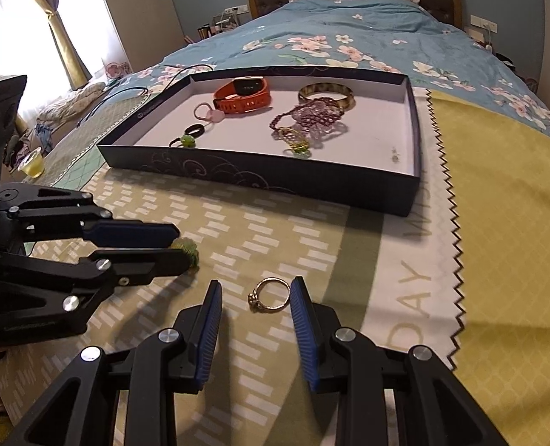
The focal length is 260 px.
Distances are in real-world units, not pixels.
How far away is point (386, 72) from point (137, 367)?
0.321m

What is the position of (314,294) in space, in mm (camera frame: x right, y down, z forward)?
(20, 36, 128)

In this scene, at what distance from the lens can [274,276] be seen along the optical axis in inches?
5.46

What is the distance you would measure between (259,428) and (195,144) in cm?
23.4

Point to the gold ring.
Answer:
(269, 295)

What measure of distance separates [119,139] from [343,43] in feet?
2.500

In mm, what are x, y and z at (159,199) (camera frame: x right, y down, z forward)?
(-93, -20, 197)

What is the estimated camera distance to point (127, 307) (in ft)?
0.445

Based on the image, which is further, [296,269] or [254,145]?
[254,145]

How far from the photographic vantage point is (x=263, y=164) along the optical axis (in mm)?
163

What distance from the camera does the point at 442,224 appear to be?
0.142 metres

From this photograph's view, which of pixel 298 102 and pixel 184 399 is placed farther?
pixel 298 102

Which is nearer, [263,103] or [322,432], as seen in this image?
[322,432]

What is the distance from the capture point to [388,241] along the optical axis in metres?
0.141

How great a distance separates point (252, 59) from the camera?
0.561 m

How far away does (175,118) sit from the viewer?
29.6 centimetres

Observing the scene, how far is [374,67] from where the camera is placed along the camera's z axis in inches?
20.22

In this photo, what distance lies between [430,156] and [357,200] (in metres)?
0.093
